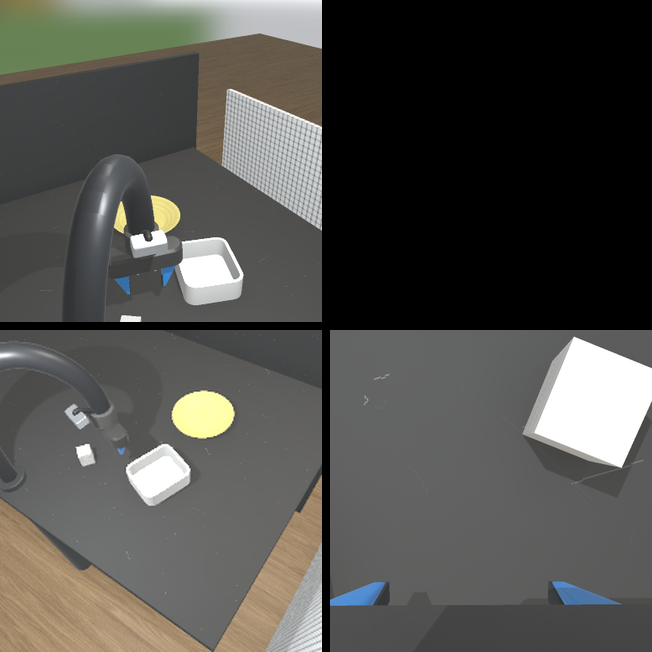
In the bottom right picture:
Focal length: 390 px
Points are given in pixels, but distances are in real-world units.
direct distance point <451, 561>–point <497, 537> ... 2.8 centimeters
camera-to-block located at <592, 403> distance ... 15.3 centimeters
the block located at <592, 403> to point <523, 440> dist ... 5.4 centimeters
